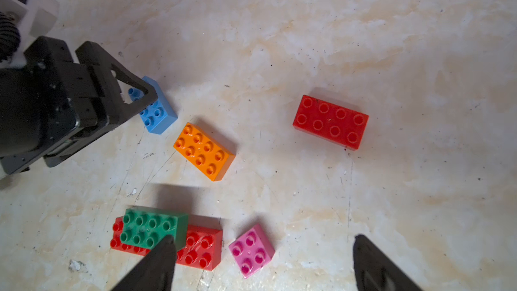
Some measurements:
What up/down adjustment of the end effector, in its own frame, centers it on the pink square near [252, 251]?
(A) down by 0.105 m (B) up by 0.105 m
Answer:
A
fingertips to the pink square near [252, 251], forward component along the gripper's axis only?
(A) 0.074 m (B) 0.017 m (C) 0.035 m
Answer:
A
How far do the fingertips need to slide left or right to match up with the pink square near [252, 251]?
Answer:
left by 0.008 m
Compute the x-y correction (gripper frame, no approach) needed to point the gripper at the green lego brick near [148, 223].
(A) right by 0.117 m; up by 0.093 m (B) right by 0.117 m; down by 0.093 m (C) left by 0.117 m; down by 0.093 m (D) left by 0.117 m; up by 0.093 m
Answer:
C
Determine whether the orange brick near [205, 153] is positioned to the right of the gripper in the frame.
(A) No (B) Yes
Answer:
A
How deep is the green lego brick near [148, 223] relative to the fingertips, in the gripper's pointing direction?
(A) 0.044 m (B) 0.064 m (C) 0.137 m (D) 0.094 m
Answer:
D
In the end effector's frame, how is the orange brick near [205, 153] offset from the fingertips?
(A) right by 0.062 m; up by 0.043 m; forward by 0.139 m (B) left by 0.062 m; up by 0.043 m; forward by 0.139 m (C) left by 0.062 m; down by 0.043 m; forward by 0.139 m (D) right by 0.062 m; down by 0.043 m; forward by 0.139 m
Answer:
C
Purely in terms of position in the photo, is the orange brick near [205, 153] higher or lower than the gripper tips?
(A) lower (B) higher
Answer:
B
